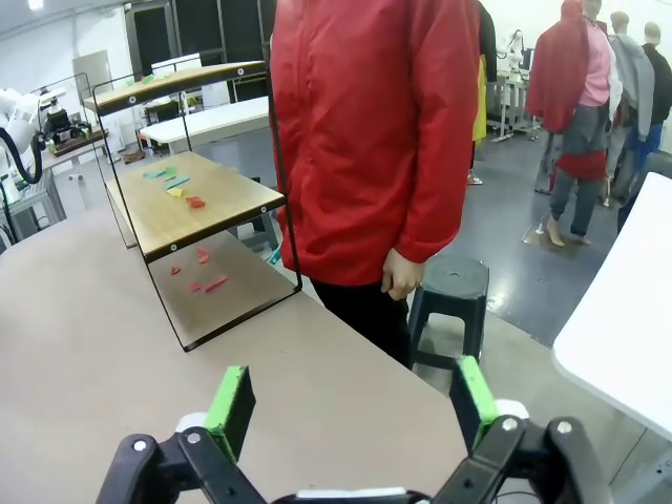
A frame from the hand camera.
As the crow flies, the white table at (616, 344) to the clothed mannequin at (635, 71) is 2795 mm.
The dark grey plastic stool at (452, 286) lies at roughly 1288 mm from the camera.
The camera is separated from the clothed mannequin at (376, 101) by 567 mm.
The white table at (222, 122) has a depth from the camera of 1815 mm.
